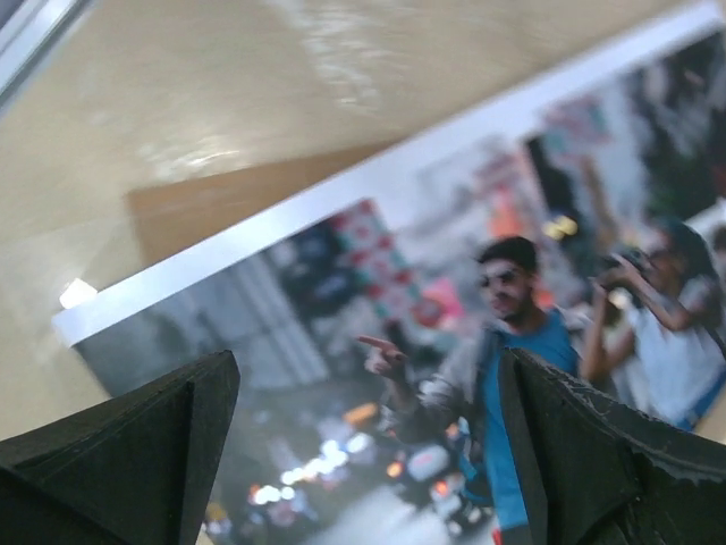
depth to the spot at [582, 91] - 26.4 cm
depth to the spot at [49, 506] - 7.1 cm
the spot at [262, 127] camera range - 24.6 cm
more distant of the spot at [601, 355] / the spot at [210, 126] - the spot at [601, 355]
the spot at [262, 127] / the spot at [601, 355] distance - 24.2 cm
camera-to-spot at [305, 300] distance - 26.3 cm
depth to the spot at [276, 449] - 27.7 cm
